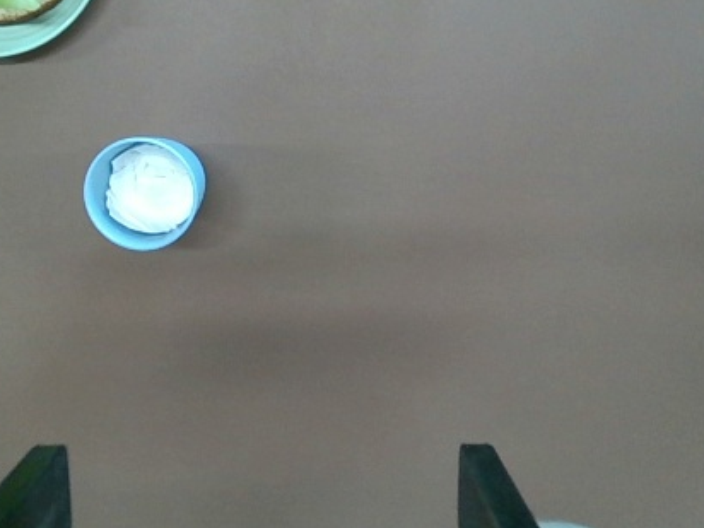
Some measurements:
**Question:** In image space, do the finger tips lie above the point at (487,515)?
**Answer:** Yes.

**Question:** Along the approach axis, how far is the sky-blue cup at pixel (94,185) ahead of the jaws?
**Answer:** Roughly 309mm.

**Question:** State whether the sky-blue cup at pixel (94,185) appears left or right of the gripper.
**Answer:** From what I can see, left.

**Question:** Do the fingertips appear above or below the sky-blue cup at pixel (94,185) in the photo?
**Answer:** The fingertips appear below the sky-blue cup at pixel (94,185) in the photo.

